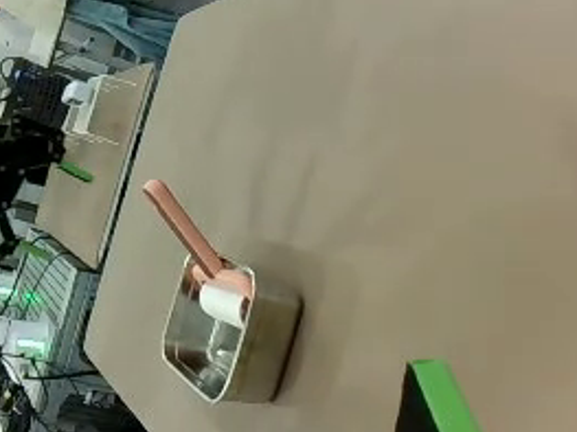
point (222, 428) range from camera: 77.7 centimetres
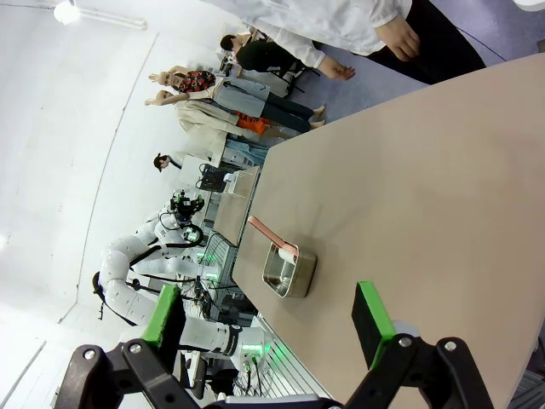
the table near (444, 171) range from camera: 42.3 centimetres
